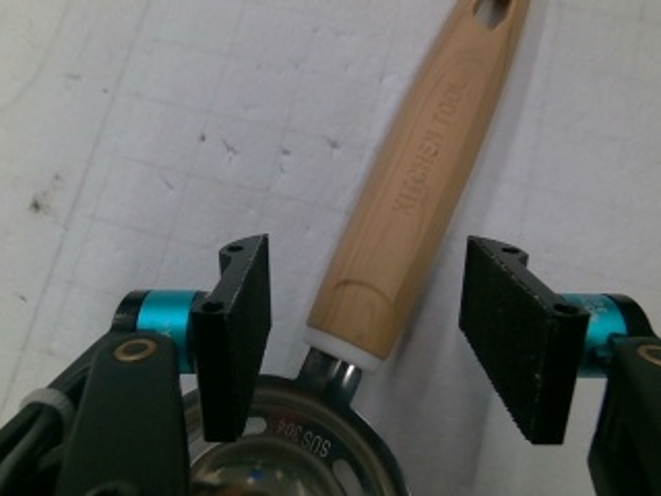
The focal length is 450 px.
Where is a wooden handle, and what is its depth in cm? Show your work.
Position in the image: (410, 193)
Edge pixels: (383, 148), (464, 184)
Size in the image = √((464 − 383)² + (184 − 148)²) = 89 px
Real size ≈ 2.2 cm
Depth = focal length × real size / size in the image = 450 × 2.2 / 89 = 11.1 cm
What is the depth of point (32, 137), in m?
0.14
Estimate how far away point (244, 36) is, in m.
0.14
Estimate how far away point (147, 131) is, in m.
0.13
